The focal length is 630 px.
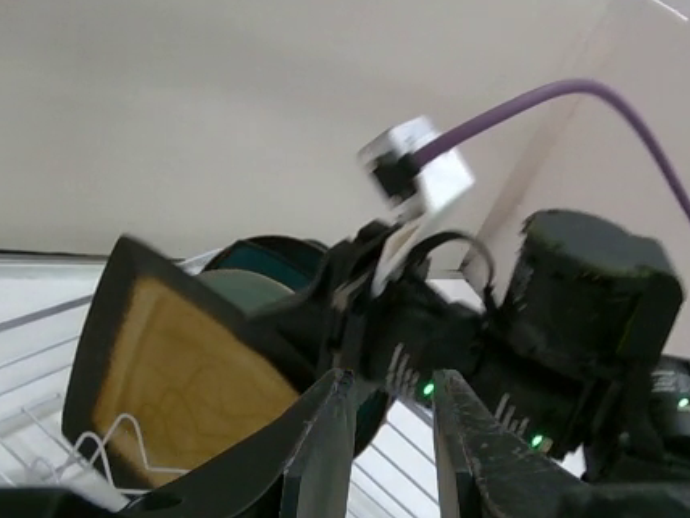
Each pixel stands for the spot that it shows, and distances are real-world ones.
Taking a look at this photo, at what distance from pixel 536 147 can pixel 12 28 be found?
0.742 metres

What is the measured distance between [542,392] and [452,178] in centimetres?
10.9

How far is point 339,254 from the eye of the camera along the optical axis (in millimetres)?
314

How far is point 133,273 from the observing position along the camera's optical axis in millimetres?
422

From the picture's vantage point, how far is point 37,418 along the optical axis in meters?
0.544

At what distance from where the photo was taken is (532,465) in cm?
8.3

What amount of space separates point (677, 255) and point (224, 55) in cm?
65.0

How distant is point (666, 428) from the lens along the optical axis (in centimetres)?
27.3

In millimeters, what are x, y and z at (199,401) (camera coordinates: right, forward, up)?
(-96, 425, -95)

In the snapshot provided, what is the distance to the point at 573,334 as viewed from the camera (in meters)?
0.263

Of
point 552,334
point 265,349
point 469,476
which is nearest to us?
point 469,476

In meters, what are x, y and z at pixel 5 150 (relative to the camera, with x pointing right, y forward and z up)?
(-0.307, 0.618, 0.096)

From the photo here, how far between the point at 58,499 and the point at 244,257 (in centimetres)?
49.5

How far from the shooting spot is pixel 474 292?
3.521 ft

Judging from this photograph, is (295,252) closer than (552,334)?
No

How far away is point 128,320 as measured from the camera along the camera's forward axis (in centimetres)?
43.6

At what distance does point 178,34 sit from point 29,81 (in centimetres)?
13.5

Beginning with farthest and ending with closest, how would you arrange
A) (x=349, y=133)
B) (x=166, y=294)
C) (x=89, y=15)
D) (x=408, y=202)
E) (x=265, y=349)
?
1. (x=349, y=133)
2. (x=89, y=15)
3. (x=166, y=294)
4. (x=265, y=349)
5. (x=408, y=202)

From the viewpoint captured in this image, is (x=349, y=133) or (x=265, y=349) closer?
(x=265, y=349)

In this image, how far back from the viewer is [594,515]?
1.23 inches

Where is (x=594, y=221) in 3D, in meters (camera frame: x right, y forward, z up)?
(0.113, 0.277, 0.017)

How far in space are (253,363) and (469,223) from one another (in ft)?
2.448

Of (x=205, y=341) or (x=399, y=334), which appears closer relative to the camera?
(x=399, y=334)
